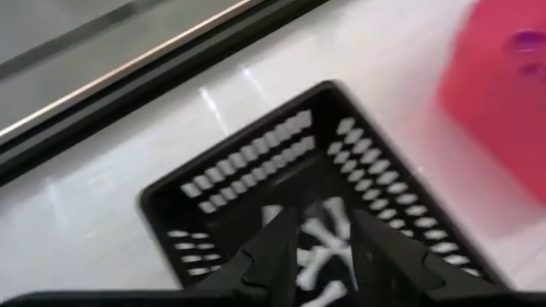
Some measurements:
Need depth of pixel (272, 36) from the camera. Measure in meters. Return JSON.
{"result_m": 0.245}

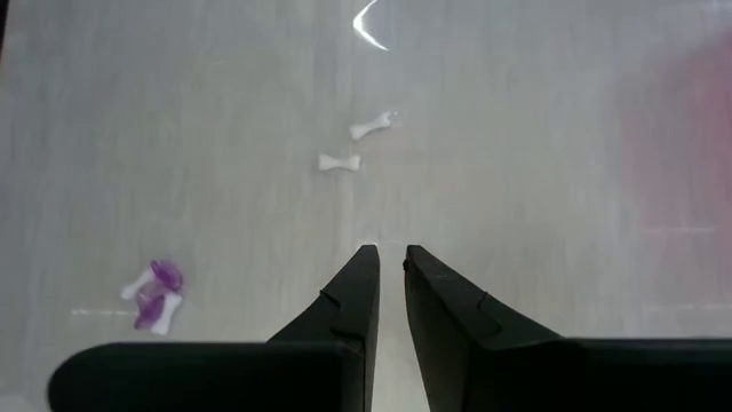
Need depth of pixel (427, 324) from the camera. Measure in meters. Return JSON.
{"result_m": 0.085}

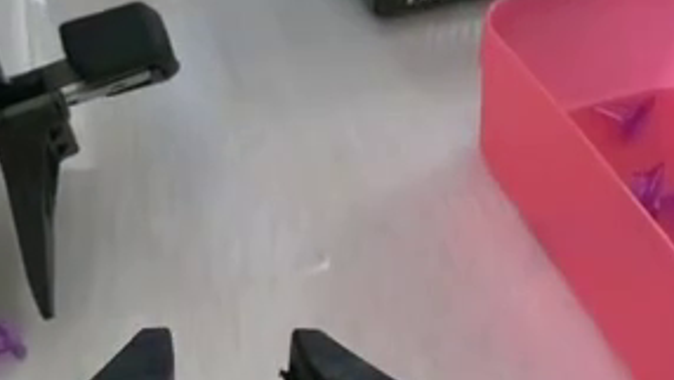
Need depth of pixel (166, 46) from the camera. Measure in meters. Return JSON.
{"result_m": 0.281}

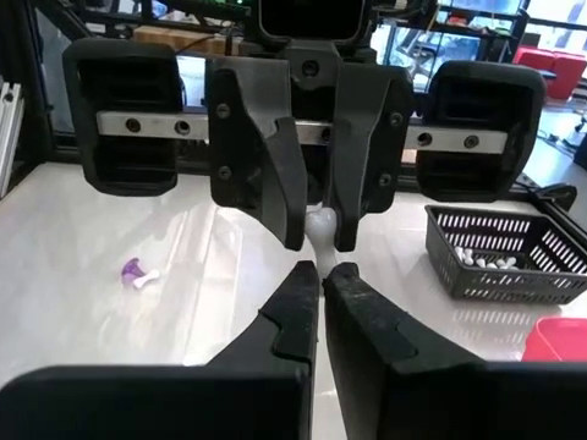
Need depth of pixel (559, 69) from the camera. Measure in meters. Return JSON.
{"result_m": 4.251}

